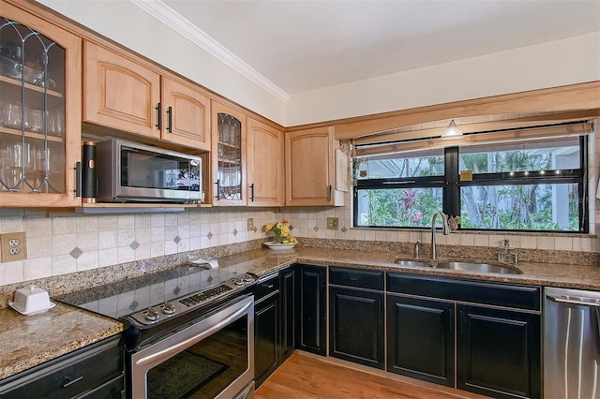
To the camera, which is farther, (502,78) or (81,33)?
(502,78)

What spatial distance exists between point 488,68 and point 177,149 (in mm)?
2313

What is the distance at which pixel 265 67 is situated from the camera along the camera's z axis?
7.88 feet

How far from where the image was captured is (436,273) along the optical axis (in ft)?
6.68

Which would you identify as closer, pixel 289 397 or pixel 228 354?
pixel 228 354

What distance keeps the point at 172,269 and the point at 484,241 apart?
244cm

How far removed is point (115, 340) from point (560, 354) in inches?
92.5

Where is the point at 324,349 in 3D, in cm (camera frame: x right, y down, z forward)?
(20, 123, 242)

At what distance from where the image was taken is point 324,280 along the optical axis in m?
2.41

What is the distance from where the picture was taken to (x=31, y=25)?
3.91 ft

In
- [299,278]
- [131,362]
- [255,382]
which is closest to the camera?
[131,362]

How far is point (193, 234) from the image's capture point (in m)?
2.30

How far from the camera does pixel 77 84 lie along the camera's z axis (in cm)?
131

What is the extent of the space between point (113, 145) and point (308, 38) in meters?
1.37

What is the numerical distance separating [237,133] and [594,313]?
2.54 meters

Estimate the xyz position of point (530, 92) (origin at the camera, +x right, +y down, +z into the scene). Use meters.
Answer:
(1.61, -0.75, 2.07)

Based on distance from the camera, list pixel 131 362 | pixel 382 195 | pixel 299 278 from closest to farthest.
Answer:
pixel 131 362
pixel 299 278
pixel 382 195

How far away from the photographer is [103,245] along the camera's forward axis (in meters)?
1.71

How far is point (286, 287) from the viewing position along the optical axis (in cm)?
236

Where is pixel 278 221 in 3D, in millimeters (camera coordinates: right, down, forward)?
(-236, 246, 3305)

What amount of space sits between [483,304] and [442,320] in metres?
0.28

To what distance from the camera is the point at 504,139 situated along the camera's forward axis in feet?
7.88

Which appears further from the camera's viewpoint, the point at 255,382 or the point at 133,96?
the point at 255,382
